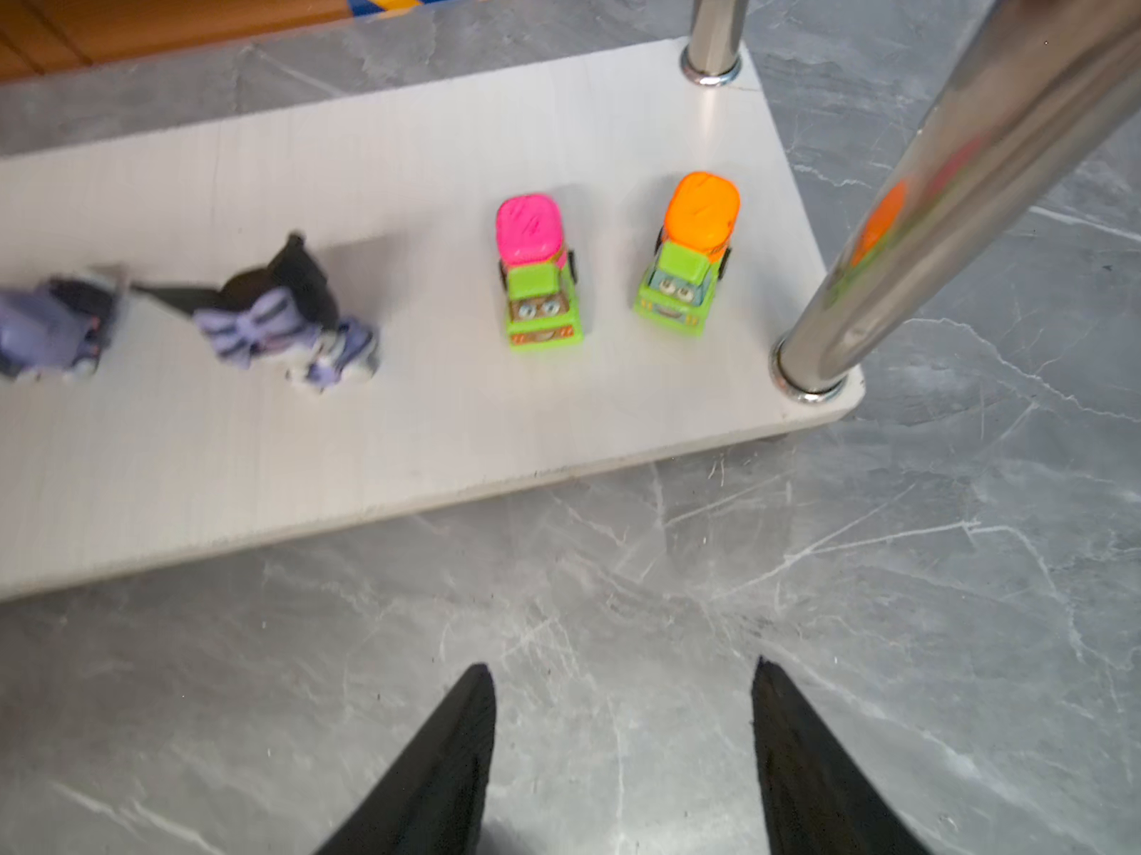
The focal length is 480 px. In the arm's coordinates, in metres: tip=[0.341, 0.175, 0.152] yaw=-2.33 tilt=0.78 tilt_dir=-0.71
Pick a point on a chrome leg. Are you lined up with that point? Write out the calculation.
Chrome leg: at (917, 221)
Spot straight below the gripper: (631, 623)
Error right in the picture ≈ 0.067 m
Error up in the picture ≈ 0.089 m
Picture right, in the arm's axes = (cos(yaw), sin(yaw)) = (cos(-2.33), sin(-2.33)) = (-0.688, -0.725)
Picture up, in the arm's axes = (-sin(yaw), cos(yaw)) = (0.725, -0.688)
Move = error right × picture right + error up × picture up = 0.067 × (-0.688, -0.725) + 0.089 × (0.725, -0.688) = (0.018, -0.110) m
Goal = tip + move = (0.341, 0.175) + (0.018, -0.110) = (0.359, 0.065) m
Distance to move = √(0.018² + (-0.110)²) = 0.111 m
Lined up (within 0.02 m)? 0.111 ≥ 0.02, so no
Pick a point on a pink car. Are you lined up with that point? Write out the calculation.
Pink car: at (538, 274)
Spot straight below the gripper: (631, 623)
Error right in the picture ≈ -0.030 m
Error up in the picture ≈ 0.118 m
Picture right, in the arm's axes = (cos(yaw), sin(yaw)) = (cos(-2.33), sin(-2.33)) = (-0.688, -0.725)
Picture up, in the arm's axes = (-sin(yaw), cos(yaw)) = (0.725, -0.688)
Move = error right × picture right + error up × picture up = -0.030 × (-0.688, -0.725) + 0.118 × (0.725, -0.688) = (0.106, -0.059) m
Goal = tip + move = (0.341, 0.175) + (0.106, -0.059) = (0.447, 0.116) m
Distance to move = √(0.106² + (-0.059)²) = 0.121 m
Lined up (within 0.02 m)? 0.121 ≥ 0.02, so no
